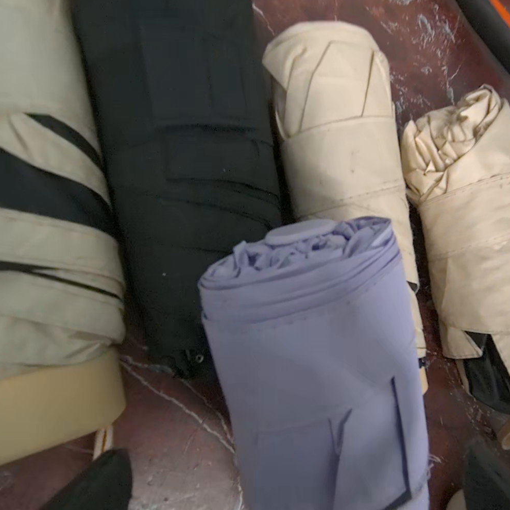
<question>Which direction, left or right in the image, do you nudge the black umbrella at (x=174, y=147) to move it nearer the beige umbrella at (x=340, y=136)?</question>
<answer>right</answer>
<question>Numbering the items starting from the image's left edge, which gets number 1, the beige umbrella at (x=340, y=136) or the black umbrella at (x=174, y=147)?</question>
<answer>the black umbrella</answer>
